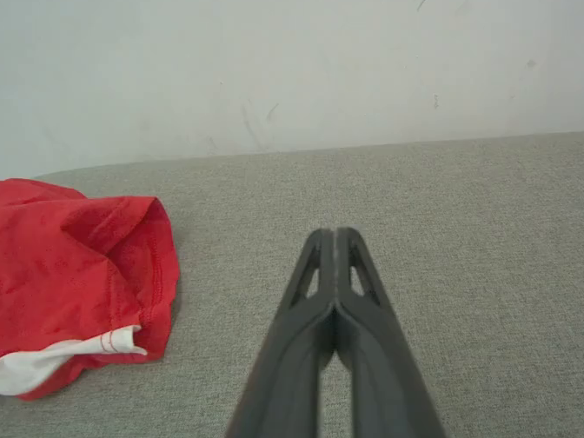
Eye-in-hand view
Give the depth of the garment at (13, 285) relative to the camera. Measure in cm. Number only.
29.7
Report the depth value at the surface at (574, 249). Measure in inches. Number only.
11.0
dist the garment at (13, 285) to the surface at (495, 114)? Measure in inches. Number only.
22.4
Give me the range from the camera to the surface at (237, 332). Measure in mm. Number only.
273
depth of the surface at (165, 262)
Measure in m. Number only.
0.332
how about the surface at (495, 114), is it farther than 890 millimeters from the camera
No
